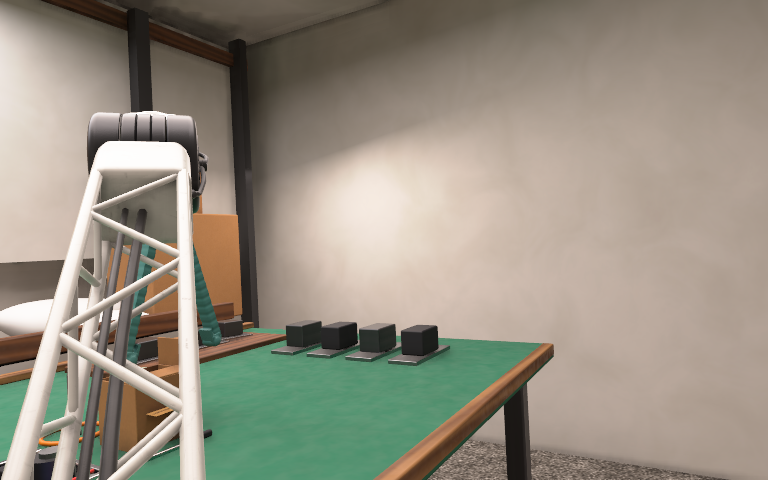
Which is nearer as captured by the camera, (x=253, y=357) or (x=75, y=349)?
(x=75, y=349)

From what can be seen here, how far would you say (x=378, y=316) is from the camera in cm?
329.7

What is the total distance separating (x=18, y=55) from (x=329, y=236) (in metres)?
1.892

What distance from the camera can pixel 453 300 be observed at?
3.039 metres

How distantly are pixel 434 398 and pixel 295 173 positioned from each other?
262.3cm

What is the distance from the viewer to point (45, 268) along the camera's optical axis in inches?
104.81

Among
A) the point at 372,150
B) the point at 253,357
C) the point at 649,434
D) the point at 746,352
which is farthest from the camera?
the point at 372,150

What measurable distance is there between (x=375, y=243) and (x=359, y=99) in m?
0.929

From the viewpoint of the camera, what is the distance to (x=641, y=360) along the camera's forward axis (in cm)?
254.9

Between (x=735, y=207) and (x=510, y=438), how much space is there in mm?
1529

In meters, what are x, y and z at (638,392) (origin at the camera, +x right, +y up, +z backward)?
(1.250, -0.749, -2.558)

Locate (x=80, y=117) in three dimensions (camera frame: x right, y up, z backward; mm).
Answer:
(-1516, 612, -2601)

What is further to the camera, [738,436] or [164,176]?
[738,436]

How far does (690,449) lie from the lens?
96.51 inches

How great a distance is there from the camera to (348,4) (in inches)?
127.65

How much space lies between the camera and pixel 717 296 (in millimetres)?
2386

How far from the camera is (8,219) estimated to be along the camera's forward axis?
90.71 inches

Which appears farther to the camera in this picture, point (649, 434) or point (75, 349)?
point (649, 434)

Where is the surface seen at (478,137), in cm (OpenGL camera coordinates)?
(53.4, 57.9, -294.4)

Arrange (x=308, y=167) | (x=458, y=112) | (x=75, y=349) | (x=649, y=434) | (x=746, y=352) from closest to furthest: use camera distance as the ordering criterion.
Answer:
(x=75, y=349)
(x=746, y=352)
(x=649, y=434)
(x=458, y=112)
(x=308, y=167)

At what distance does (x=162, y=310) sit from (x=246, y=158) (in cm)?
134.9

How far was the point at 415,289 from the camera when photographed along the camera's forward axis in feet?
10.373

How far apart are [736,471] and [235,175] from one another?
3182 mm
